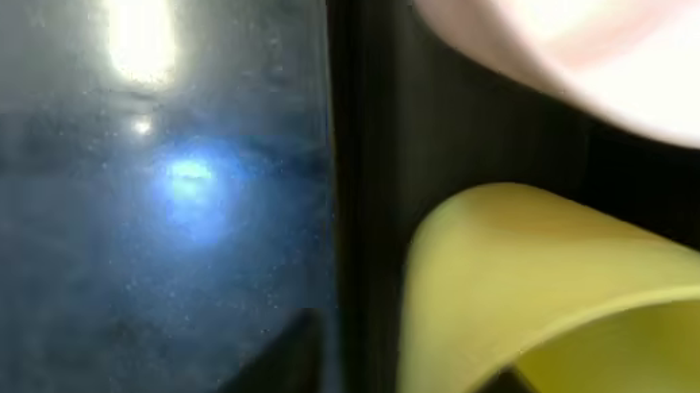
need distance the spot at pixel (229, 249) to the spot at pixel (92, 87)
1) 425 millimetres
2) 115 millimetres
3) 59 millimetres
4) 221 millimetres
3) 59 millimetres

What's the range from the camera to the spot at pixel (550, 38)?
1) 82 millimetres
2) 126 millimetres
2) 126 millimetres

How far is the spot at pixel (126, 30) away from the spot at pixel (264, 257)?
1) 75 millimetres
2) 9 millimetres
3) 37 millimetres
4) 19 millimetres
1) 75 millimetres

